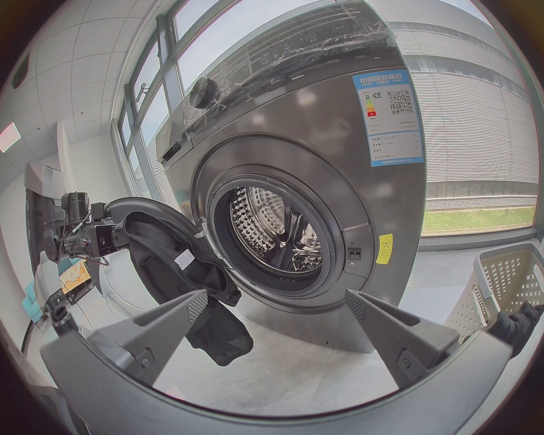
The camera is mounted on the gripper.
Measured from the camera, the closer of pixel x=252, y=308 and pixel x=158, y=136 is pixel x=158, y=136.
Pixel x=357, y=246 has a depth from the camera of 21 cm.
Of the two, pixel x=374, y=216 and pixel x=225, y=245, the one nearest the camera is pixel x=374, y=216.
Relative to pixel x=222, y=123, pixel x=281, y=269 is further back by 23 cm.
